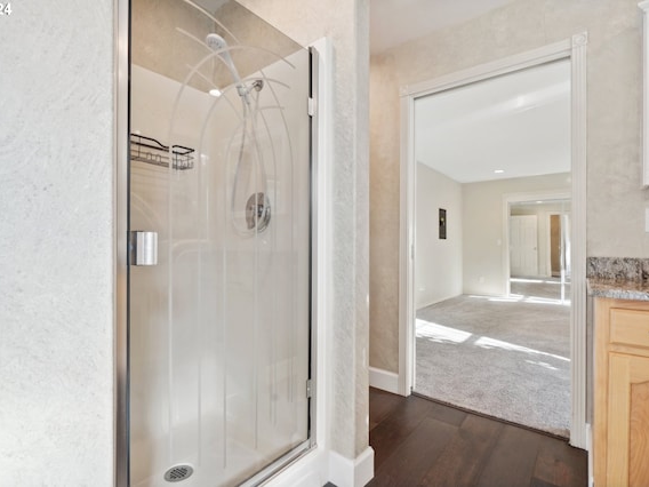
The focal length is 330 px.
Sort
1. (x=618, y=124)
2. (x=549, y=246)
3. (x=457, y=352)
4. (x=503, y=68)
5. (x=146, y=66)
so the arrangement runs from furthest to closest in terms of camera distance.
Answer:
(x=549, y=246), (x=457, y=352), (x=503, y=68), (x=618, y=124), (x=146, y=66)

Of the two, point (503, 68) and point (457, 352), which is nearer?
point (503, 68)

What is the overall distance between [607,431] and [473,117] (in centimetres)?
336

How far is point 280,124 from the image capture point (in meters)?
1.46

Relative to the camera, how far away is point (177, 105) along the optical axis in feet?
3.74

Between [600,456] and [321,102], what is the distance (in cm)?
180

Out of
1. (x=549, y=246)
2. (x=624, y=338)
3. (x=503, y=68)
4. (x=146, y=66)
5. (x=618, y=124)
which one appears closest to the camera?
(x=146, y=66)

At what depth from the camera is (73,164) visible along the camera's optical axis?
80 cm

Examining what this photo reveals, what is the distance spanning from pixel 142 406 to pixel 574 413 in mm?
2054

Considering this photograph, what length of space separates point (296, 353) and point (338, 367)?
0.20 meters

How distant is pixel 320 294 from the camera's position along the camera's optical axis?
1.53 meters

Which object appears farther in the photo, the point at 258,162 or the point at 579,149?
the point at 579,149

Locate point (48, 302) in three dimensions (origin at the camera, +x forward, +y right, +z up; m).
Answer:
(0.77, -0.63, -0.13)

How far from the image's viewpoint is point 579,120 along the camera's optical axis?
1.74 meters

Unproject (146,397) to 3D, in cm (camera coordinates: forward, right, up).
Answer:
(115, -61, -53)

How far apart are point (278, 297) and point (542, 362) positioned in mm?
2775

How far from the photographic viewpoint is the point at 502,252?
7.07m

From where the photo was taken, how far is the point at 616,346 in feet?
4.02

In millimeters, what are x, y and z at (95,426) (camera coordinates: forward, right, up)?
(825, -563, -451)

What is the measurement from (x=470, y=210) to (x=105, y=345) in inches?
307

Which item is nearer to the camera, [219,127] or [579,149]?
[219,127]

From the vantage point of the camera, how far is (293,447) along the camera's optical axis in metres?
1.46

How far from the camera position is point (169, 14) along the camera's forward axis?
1.08 meters
